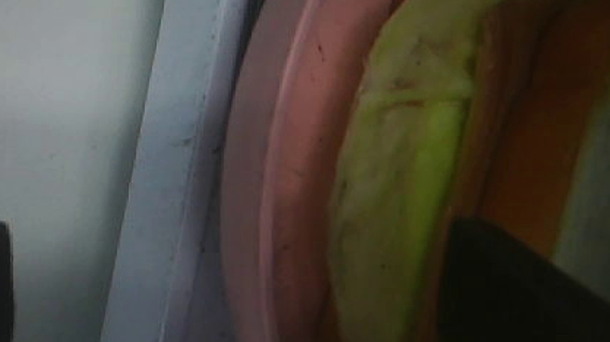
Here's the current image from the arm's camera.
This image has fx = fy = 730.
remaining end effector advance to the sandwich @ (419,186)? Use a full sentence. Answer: Projected onto the approach axis, the distance from the fingertips to the sandwich @ (419,186) comes to 0.066 meters.
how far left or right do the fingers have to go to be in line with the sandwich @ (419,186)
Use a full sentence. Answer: The left/right displacement of the sandwich @ (419,186) relative to the tool tip is 0.051 meters right.
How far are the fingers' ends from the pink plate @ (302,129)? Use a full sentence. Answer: Measured from the fingertips, the pink plate @ (302,129) is 0.069 meters away.
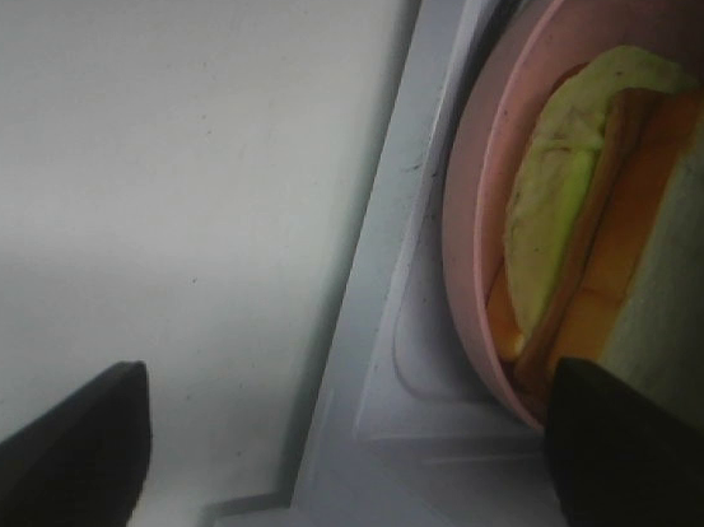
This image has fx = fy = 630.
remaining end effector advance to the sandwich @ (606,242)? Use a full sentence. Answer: Projected onto the approach axis, the distance from the fingertips to the sandwich @ (606,242) comes to 0.134 meters.
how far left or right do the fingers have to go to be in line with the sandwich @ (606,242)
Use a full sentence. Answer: The left/right displacement of the sandwich @ (606,242) relative to the tool tip is 0.105 meters right.
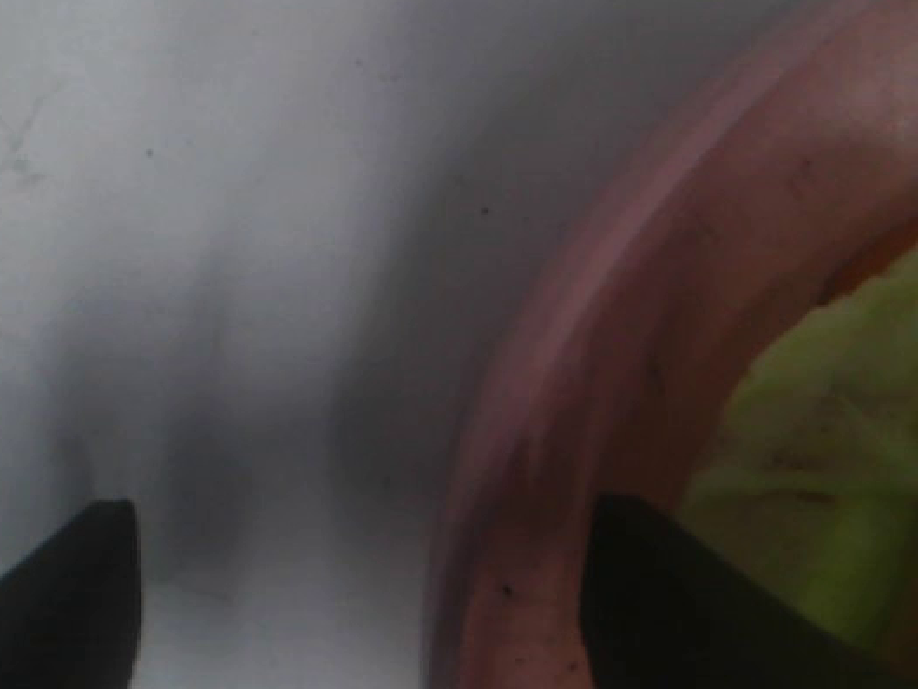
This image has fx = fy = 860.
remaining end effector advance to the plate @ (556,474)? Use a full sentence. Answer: Projected onto the approach axis, the distance from the fingertips to the plate @ (556,474) comes to 0.012 meters.
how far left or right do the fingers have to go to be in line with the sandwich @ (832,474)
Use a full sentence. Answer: The left/right displacement of the sandwich @ (832,474) relative to the tool tip is 0.063 meters right.
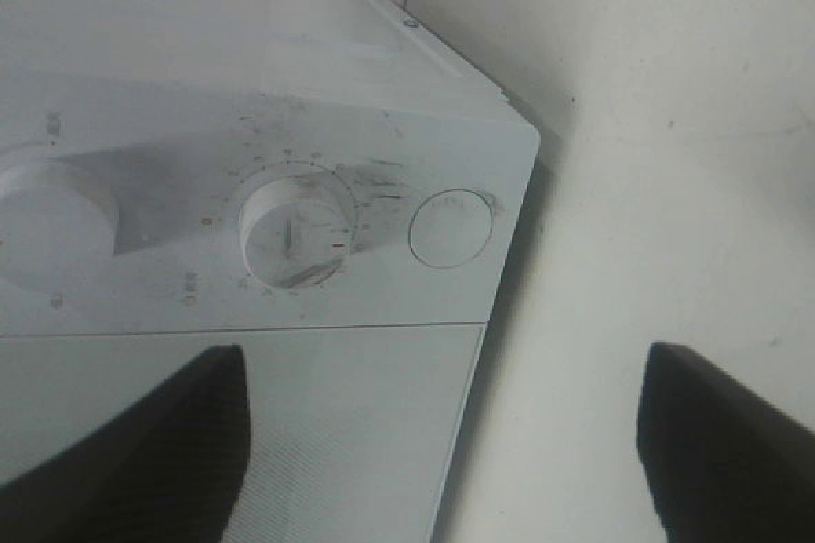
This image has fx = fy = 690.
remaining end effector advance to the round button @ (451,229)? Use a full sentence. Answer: Projected onto the approach axis, the distance from the fingertips to the round button @ (451,229) comes to 0.150 meters.
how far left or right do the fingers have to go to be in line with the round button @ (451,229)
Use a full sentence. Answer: The left/right displacement of the round button @ (451,229) relative to the tool tip is 0.007 meters right.
